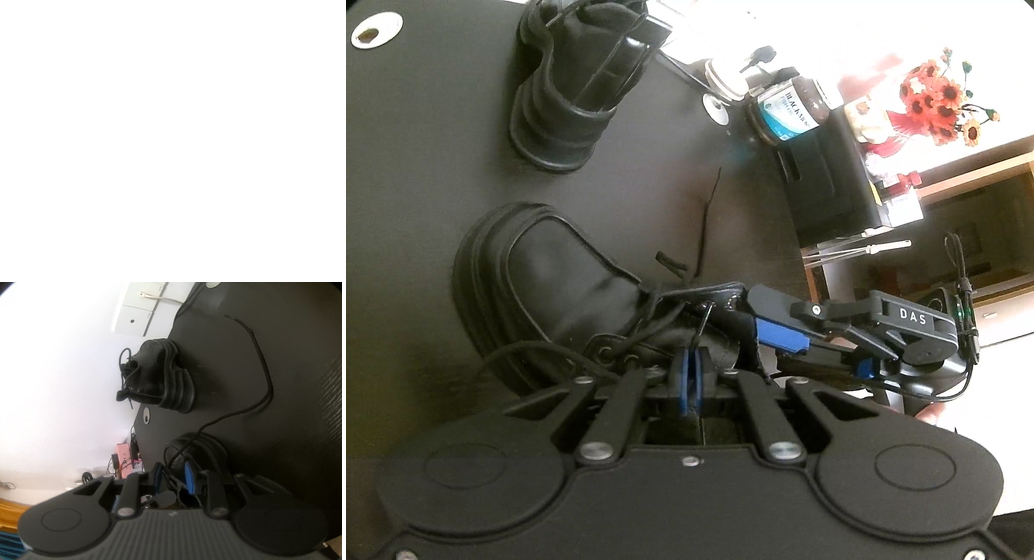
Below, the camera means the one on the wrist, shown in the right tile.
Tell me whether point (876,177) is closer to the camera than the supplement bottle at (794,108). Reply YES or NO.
NO.

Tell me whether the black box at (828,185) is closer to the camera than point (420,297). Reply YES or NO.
NO.

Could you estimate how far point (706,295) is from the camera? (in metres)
About 0.177 m.

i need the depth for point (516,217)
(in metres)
About 0.157 m.

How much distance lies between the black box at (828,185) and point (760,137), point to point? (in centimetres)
About 15.2 cm.

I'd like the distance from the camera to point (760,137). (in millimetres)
About 535 mm.

